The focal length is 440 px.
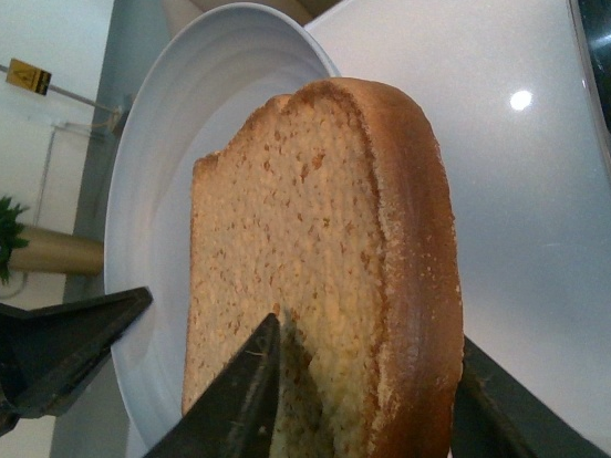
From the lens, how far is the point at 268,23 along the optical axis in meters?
0.156

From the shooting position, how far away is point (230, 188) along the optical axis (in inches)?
5.78

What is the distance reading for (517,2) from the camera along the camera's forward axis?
0.394 meters

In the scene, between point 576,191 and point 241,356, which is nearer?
point 241,356

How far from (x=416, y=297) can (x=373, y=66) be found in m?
0.484

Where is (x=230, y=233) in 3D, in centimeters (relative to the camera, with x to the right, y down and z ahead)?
(-2.4, 0.2, 14.3)

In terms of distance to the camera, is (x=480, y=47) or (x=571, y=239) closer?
(x=571, y=239)

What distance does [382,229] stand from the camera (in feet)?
0.241

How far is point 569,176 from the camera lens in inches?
13.03

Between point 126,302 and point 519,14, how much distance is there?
40.0cm

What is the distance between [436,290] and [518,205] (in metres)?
0.323

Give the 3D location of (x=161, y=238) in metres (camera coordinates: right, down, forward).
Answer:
(-0.081, 0.005, 0.249)

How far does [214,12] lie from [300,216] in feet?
0.357

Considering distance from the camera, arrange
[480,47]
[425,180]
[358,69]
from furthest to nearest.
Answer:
[358,69] → [480,47] → [425,180]

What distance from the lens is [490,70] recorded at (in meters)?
0.398

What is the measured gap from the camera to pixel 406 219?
2.83 inches

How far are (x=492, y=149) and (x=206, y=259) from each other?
30.4cm

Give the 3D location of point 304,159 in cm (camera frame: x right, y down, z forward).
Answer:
(0.0, -1.6, 10.3)

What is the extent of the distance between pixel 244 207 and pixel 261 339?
0.177 ft

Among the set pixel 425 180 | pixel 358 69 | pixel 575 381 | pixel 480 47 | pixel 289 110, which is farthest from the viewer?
pixel 358 69

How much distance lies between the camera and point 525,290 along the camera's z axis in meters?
0.334

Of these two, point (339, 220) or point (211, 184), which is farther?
point (211, 184)

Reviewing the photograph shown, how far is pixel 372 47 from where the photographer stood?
0.516 meters
